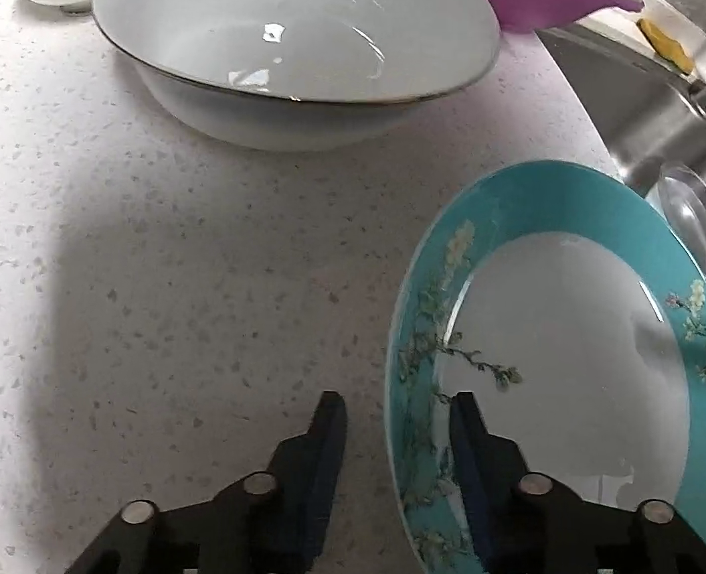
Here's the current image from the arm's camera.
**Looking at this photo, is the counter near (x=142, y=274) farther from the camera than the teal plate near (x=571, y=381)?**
No

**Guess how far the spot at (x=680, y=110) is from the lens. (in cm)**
42.8 centimeters

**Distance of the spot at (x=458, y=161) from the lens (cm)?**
17.7 centimeters

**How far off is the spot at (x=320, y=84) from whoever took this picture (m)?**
0.170 meters

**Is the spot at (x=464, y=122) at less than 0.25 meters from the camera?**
Yes

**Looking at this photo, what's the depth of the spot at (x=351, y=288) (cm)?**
14.4 centimeters

